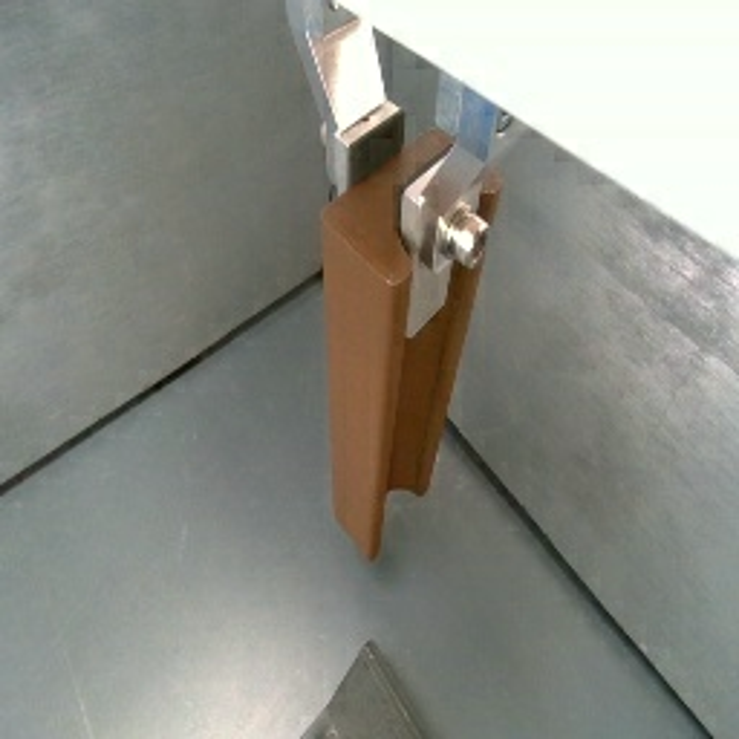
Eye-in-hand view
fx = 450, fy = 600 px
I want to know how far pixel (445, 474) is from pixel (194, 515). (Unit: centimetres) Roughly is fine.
17 cm
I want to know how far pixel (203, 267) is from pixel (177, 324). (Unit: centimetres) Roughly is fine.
4 cm
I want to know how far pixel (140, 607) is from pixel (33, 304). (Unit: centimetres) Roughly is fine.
16 cm
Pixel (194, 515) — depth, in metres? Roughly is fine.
0.29 m
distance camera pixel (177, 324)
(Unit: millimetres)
334 mm
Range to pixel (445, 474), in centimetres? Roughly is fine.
31 cm
